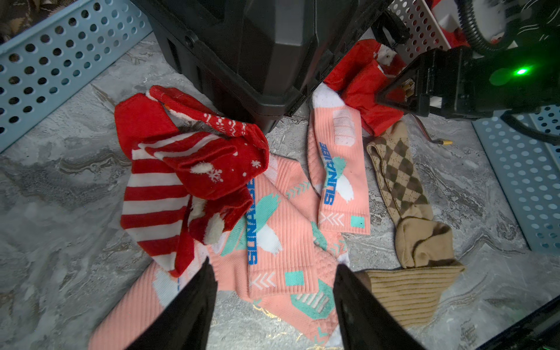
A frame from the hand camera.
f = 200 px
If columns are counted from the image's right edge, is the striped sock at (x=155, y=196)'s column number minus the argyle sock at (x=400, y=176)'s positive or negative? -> Positive.
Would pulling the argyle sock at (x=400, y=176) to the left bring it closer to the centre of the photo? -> Yes.
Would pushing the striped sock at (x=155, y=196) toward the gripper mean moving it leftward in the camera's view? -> No.
